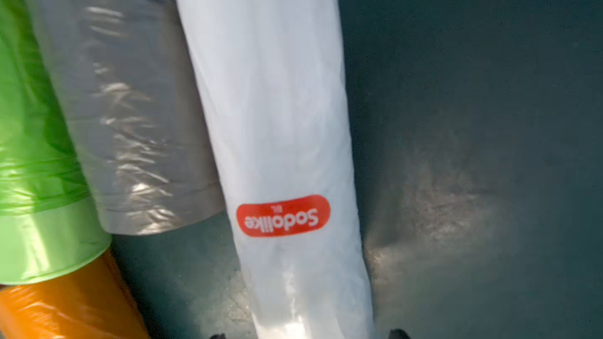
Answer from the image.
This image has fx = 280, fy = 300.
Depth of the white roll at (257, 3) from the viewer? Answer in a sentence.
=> It's about 6.5 cm away.
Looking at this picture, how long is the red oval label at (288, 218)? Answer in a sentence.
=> I'd put the red oval label at (288, 218) at 2.7 cm.
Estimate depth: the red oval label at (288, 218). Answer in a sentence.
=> The depth is 7.7 cm.
